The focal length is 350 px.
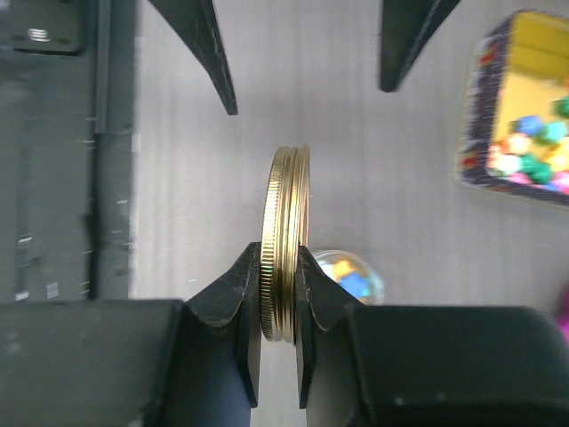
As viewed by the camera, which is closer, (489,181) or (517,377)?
(517,377)

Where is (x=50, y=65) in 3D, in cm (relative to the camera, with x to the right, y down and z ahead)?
(-23.0, -14.4, 33.6)

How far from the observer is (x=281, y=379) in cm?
34.5

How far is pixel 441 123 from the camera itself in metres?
0.375

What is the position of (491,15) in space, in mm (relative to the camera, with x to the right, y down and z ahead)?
(231, -222, 388)

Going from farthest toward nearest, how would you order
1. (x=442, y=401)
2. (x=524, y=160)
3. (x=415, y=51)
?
(x=524, y=160) → (x=415, y=51) → (x=442, y=401)

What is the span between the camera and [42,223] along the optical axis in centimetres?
32.9

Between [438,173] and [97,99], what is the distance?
0.361m

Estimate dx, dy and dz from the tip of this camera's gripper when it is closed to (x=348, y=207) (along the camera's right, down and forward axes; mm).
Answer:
(68, -24, 211)

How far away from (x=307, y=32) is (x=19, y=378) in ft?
1.301

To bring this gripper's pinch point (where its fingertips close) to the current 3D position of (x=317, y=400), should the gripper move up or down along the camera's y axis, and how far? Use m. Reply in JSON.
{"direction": "down", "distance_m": 0.018}

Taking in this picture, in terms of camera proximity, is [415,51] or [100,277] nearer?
[415,51]

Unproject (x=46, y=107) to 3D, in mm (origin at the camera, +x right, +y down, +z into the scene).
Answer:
(-232, -103, 334)

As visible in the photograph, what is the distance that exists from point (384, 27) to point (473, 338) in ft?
0.608

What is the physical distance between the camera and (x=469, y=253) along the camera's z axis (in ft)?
1.214

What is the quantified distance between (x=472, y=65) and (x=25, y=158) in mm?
473

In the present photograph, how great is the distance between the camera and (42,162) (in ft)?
1.087

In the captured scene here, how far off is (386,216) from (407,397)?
1.141ft

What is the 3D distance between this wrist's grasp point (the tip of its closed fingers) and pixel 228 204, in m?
0.209

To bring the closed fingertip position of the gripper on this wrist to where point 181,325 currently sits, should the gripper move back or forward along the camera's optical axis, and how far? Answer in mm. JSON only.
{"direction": "back", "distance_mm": 111}

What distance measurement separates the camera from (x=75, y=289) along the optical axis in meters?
0.331

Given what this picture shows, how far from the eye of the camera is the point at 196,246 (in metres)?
0.344

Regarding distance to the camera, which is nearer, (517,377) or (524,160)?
(517,377)

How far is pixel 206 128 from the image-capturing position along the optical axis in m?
0.351

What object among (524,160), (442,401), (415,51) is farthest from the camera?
(524,160)

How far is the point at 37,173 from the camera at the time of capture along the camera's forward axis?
33.0 centimetres

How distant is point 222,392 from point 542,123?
459 millimetres
